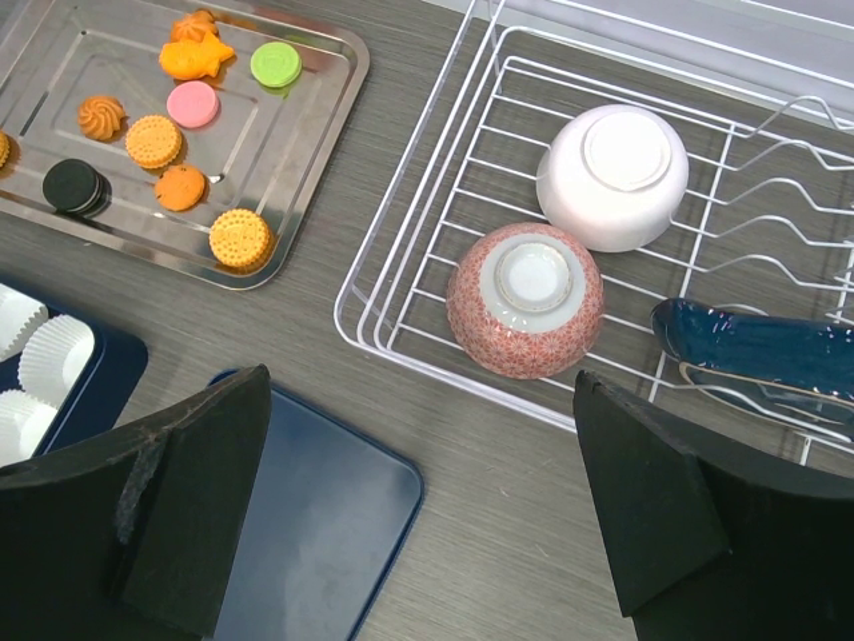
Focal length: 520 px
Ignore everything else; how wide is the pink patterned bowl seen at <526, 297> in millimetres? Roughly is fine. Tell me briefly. roughly 107 millimetres
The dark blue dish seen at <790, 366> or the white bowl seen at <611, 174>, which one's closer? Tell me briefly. The dark blue dish is the nearer one.
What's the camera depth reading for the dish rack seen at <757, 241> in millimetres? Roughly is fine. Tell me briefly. Around 410 millimetres.
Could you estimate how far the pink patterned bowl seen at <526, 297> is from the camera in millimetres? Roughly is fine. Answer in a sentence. The pink patterned bowl seen at <526, 297> sits about 334 millimetres away.
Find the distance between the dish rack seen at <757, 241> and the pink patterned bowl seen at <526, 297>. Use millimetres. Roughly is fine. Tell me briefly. Approximately 218 millimetres.
